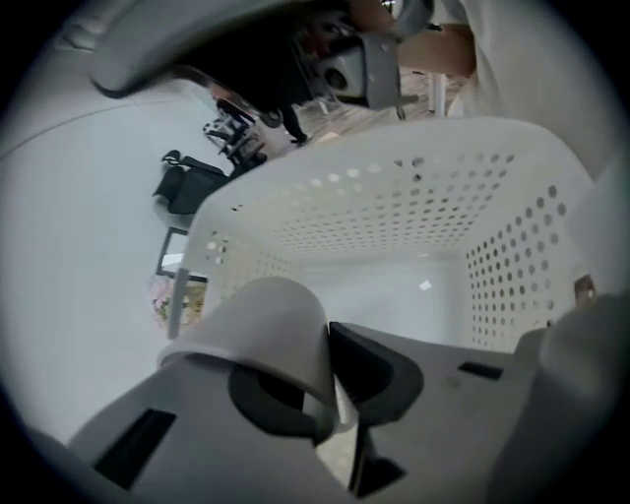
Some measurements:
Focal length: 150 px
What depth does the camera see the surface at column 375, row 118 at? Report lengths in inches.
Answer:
Roughly 68.7 inches.
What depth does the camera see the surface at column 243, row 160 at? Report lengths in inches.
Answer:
Roughly 48.8 inches.
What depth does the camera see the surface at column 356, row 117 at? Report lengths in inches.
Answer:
Roughly 75.3 inches.
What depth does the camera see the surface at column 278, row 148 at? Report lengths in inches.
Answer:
Roughly 96.4 inches.
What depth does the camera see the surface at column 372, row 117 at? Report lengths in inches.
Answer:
Roughly 69.9 inches.
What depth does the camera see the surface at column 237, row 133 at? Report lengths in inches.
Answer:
Roughly 104.0 inches.
